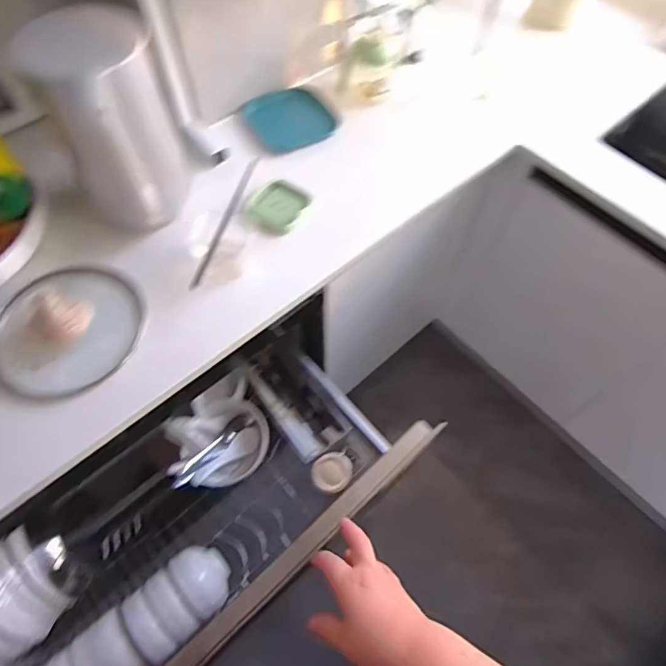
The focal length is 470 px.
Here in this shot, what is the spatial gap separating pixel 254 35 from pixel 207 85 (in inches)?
4.41

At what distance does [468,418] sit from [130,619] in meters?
0.97

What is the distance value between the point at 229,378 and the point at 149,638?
40.9 centimetres

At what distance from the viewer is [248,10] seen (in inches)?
28.07

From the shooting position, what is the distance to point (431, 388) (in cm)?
139.4

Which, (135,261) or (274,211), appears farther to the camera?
(274,211)

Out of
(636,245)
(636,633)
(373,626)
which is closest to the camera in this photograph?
(373,626)

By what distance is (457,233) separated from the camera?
1.11 m

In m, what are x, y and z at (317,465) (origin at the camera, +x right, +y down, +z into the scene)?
(-0.023, 0.222, 0.818)

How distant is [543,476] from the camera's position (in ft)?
4.41

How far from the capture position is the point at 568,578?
1.30 m

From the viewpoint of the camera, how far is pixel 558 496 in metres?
1.33

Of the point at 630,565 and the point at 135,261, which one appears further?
the point at 630,565

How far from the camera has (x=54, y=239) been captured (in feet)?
2.24

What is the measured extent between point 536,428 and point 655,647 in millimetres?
575

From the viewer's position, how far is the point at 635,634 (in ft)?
3.95

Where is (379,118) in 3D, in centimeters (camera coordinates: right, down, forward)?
(8.4, -38.0, 81.3)

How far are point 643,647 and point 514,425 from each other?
23.44 inches

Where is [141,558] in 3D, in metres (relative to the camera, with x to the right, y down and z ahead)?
(-0.329, 0.388, 0.857)

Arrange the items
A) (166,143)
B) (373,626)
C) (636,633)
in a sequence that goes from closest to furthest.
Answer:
(373,626)
(166,143)
(636,633)

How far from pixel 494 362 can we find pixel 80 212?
1.09 metres

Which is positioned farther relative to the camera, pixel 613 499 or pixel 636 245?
pixel 613 499

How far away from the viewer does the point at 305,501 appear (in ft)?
3.06
